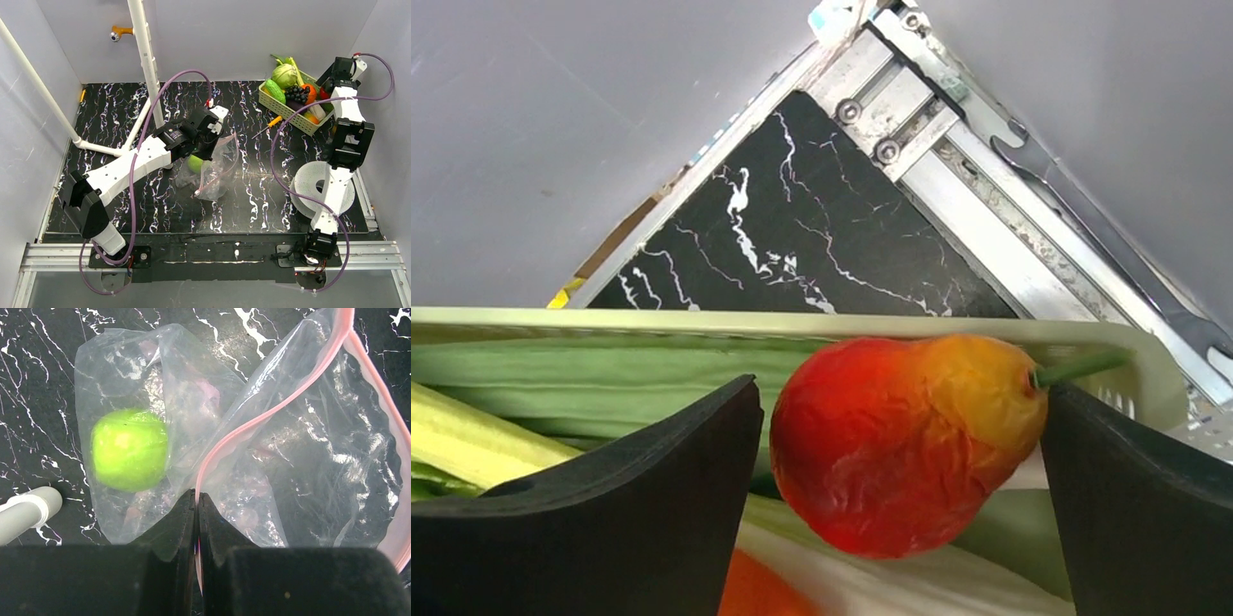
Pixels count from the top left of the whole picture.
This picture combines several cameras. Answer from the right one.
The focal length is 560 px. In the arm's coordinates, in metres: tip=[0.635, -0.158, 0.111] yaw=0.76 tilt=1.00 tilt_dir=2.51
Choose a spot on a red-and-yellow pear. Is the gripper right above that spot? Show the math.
Red-and-yellow pear: at (906, 424)
Spot straight below the gripper: (897, 385)
Offset right in the picture ≈ 0.009 m
Offset up in the picture ≈ -0.008 m
Picture right, in the arm's axes = (cos(yaw), sin(yaw)) = (cos(0.76), sin(0.76)) = (0.725, 0.689)
Picture up, in the arm's axes = (-sin(yaw), cos(yaw)) = (-0.689, 0.725)
Move = offset right × picture right + offset up × picture up = 0.009 × (0.725, 0.689) + (-0.008) × (-0.689, 0.725) = (0.012, 0.000) m
Target = tip + move = (0.635, -0.158) + (0.012, 0.000) = (0.647, -0.158) m
Length of the move = √(0.012² + 0.000²) = 0.012 m
Lined up (within 0.02 m)? 0.012 < 0.02, so yes
